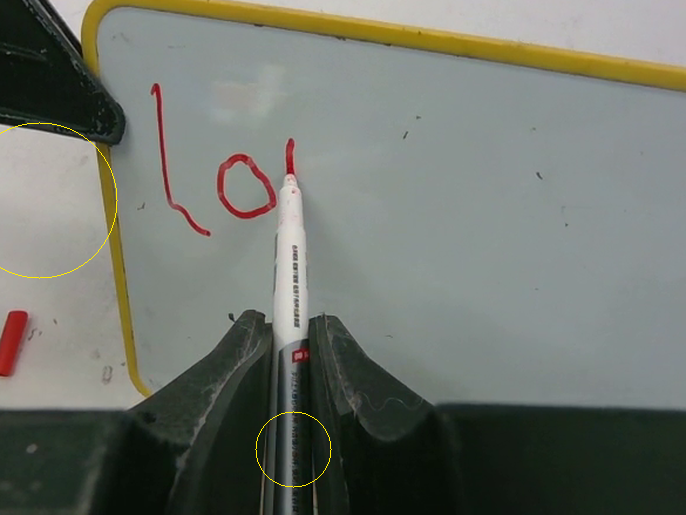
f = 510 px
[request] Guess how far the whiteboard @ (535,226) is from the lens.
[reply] The whiteboard @ (535,226) lies at roughly 17.8 cm from the camera.
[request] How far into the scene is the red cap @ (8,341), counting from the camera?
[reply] The z-distance from the camera to the red cap @ (8,341) is 30.8 cm.
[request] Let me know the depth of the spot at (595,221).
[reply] Relative to the camera, the spot at (595,221) sits at a depth of 17.2 cm.
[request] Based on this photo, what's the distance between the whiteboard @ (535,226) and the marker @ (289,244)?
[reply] Between the whiteboard @ (535,226) and the marker @ (289,244), the distance is 8.5 cm.
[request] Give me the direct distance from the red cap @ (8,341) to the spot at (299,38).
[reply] distance from the red cap @ (8,341) to the spot at (299,38) is roughly 27.8 cm
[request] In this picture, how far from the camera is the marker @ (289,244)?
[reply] The camera sees the marker @ (289,244) at a depth of 15.2 cm.
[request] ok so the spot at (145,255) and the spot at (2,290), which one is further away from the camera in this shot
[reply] In terms of distance to the camera, between the spot at (145,255) and the spot at (2,290) the larger belongs to the spot at (2,290).
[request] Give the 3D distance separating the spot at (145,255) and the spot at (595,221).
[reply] The estimated distance from the spot at (595,221) to the spot at (145,255) is 17.8 cm.
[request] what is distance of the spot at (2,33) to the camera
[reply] The photo places the spot at (2,33) at a depth of 15.4 cm.
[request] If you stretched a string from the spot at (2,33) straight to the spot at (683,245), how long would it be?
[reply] The distance separating the spot at (2,33) and the spot at (683,245) is roughly 22.9 cm.
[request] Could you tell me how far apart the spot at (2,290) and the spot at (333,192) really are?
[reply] The Euclidean distance from the spot at (2,290) to the spot at (333,192) measures 27.7 cm.
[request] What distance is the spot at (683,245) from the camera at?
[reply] The photo places the spot at (683,245) at a depth of 17.1 cm.
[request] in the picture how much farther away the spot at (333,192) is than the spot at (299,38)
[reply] The distance from the camera to the spot at (333,192) exceeds that to the spot at (299,38) by 2.6 cm.
